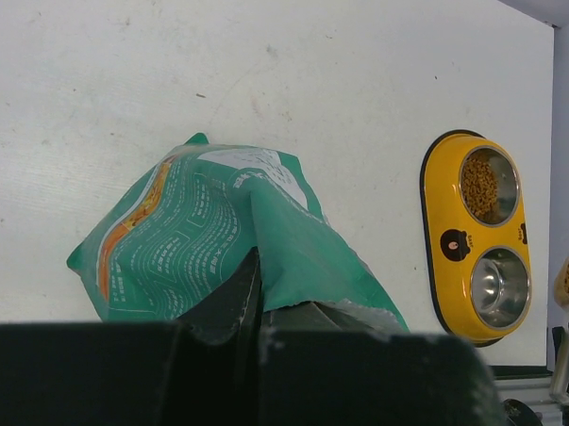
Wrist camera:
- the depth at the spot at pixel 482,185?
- about 65.1cm
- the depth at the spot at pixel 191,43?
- about 49.5cm
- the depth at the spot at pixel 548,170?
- about 75.1cm
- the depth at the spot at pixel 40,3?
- about 42.9cm
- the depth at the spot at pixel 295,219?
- about 14.8cm
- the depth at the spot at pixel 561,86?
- about 78.5cm
